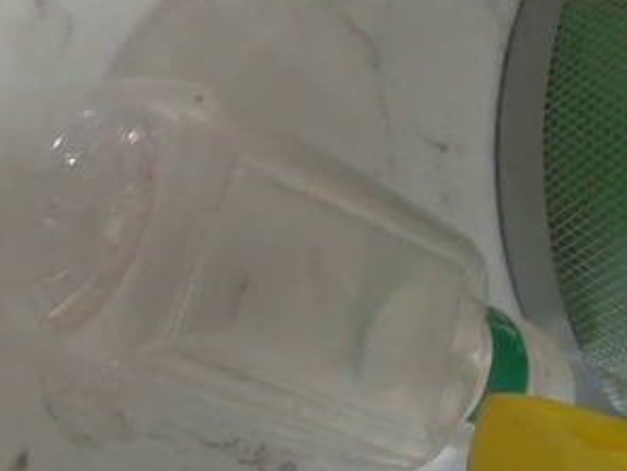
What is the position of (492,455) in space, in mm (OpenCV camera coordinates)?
(19, 24, 97)

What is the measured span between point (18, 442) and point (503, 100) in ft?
0.614

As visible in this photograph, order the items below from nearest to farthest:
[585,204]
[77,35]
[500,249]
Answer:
[77,35] < [585,204] < [500,249]

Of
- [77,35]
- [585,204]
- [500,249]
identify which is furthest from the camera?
[500,249]

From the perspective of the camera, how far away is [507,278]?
29.2cm

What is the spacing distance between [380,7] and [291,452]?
130 millimetres

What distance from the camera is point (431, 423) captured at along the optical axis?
20.1 centimetres

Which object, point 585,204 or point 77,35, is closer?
point 77,35

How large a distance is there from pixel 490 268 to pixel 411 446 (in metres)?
0.102

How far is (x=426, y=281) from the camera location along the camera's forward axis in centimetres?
18.8

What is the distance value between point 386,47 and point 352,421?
11.7cm

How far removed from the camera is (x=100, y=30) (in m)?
0.189

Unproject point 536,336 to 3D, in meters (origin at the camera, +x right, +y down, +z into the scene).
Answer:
(0.060, 0.027, 0.246)

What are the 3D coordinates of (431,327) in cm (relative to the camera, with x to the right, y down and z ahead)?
(2.5, 2.0, 19.2)

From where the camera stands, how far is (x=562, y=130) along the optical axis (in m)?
0.267

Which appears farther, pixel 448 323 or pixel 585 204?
pixel 585 204

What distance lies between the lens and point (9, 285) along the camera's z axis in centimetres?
17.8

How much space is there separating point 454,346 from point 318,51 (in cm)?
8.8

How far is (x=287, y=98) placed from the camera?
0.743ft

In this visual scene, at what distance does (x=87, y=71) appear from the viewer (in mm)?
188

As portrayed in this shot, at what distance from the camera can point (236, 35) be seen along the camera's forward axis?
21.5 centimetres

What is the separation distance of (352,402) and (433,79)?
0.398 ft
